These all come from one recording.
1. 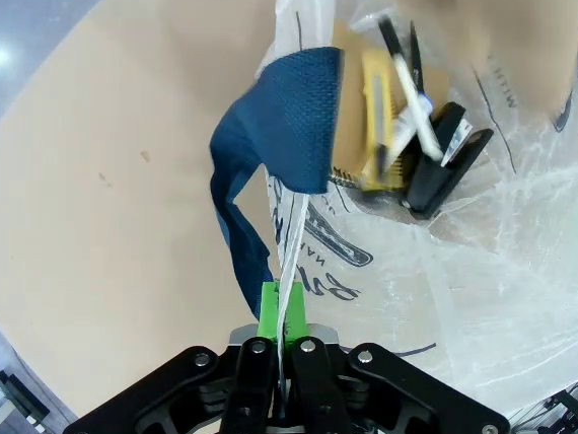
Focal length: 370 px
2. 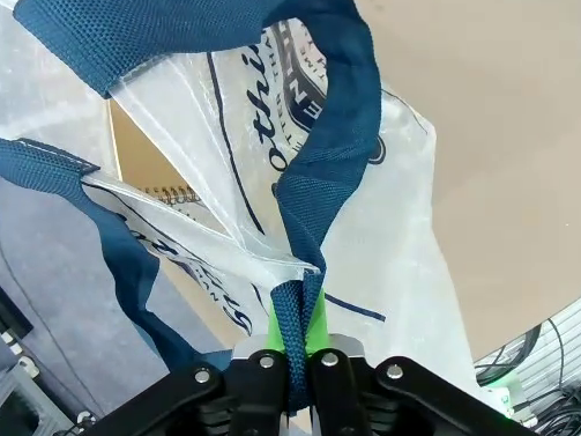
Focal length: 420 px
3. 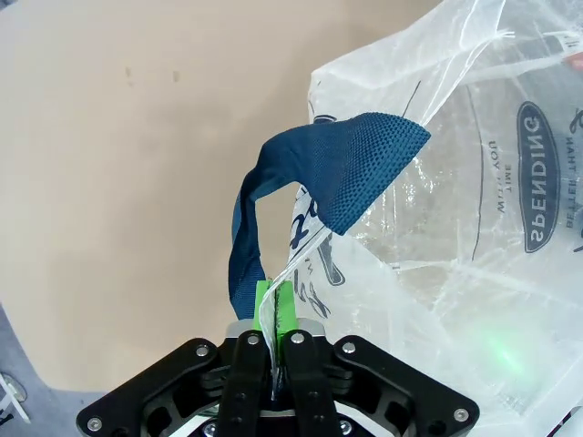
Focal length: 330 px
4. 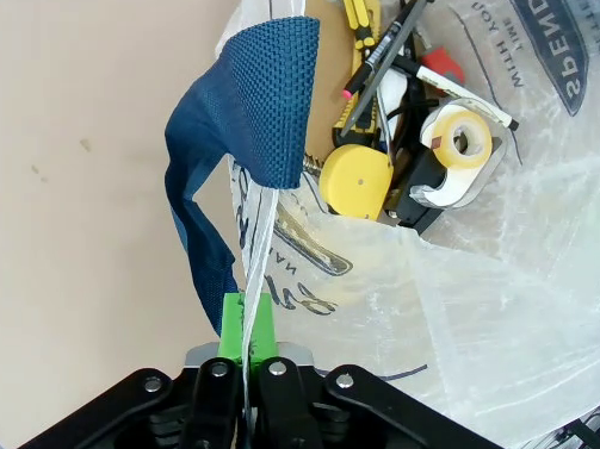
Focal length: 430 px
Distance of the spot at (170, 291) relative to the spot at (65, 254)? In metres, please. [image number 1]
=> 0.145
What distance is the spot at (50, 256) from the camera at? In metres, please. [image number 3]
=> 0.356
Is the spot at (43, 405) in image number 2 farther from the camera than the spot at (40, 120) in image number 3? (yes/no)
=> yes
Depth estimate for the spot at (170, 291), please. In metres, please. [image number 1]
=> 0.399
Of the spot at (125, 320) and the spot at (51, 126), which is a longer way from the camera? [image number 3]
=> spot at (125, 320)
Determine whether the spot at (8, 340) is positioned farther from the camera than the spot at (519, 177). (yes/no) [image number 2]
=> yes
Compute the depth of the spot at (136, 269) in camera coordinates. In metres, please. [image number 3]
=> 0.373
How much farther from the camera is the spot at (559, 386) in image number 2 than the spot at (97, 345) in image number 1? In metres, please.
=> 0.275
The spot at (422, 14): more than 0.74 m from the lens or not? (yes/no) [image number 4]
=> no
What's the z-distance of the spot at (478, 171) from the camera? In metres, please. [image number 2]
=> 0.386
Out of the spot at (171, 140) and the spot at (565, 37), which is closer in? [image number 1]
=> spot at (565, 37)
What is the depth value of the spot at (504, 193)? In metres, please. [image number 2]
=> 0.393
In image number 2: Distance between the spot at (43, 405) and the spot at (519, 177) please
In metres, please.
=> 2.021
